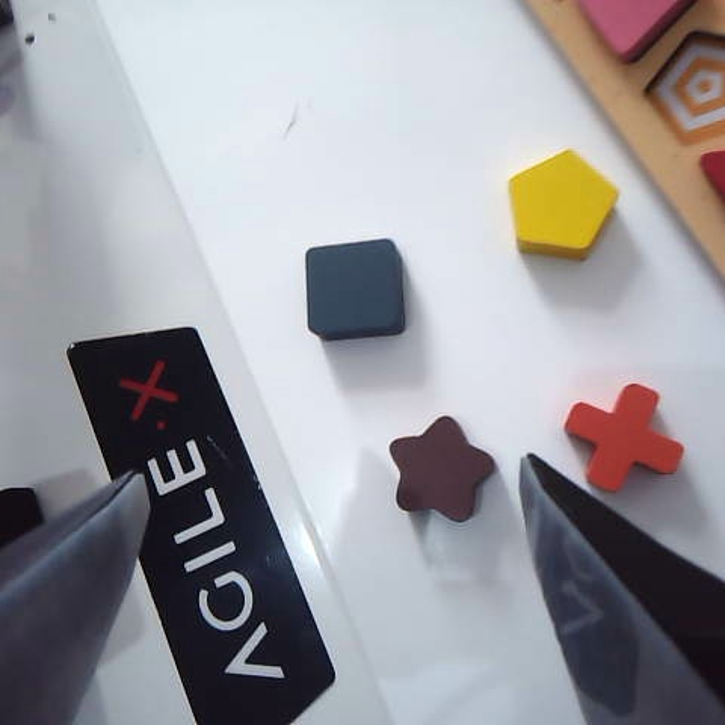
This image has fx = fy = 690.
> Give me the width of the yellow pentagon at column 562, row 203, please. Use cm.
3.3 cm
> Please report the distance between the lens and the yellow pentagon at column 562, row 203. Use cm.
22.5 cm
> Checking: how far is the black label at column 246, row 645 from my camera right now, in cm?
28.0 cm
